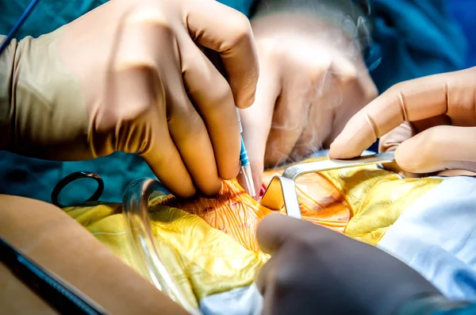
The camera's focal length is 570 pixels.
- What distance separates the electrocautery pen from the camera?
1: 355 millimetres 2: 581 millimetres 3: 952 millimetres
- 1: 355 millimetres
